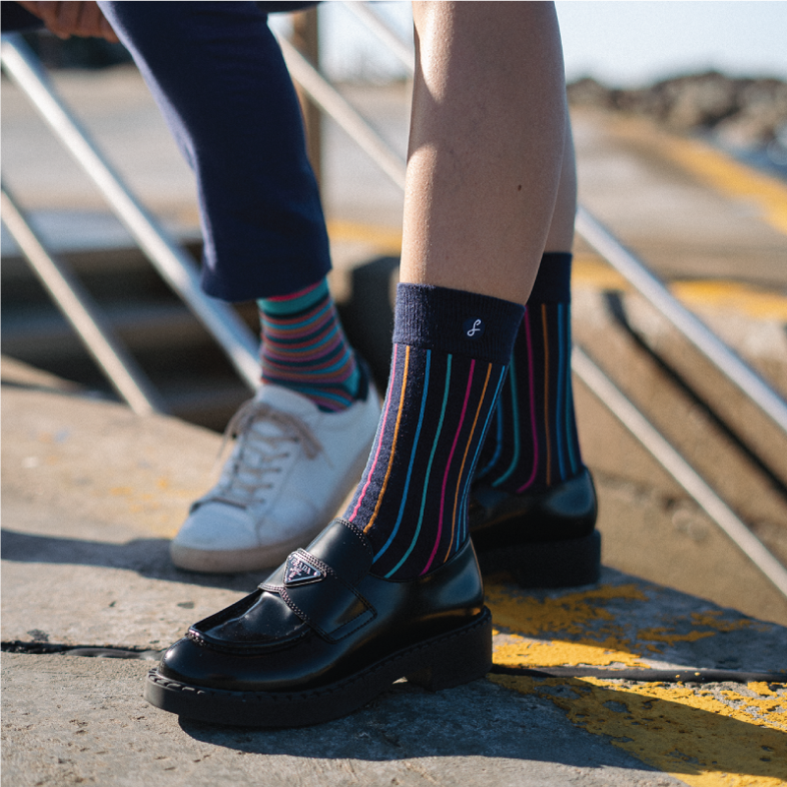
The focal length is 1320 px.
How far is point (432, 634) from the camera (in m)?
0.918
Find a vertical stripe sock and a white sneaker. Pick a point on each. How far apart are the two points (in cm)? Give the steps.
Vertical stripe sock: pixel (433, 426), depth ≈ 90.5 cm
White sneaker: pixel (276, 482), depth ≈ 114.9 cm
Difference in the image plane ≈ 14.0 cm
Depth difference = 114.9 - 90.5 = 24.4 cm
Total distance = √(difference in the image plane² + depth difference²) = √(14.0² + 24.4²) = 28.1 cm
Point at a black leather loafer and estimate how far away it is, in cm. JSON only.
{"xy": [328, 637], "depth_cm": 88.2}
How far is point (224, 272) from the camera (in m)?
1.135
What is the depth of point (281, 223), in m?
1.124
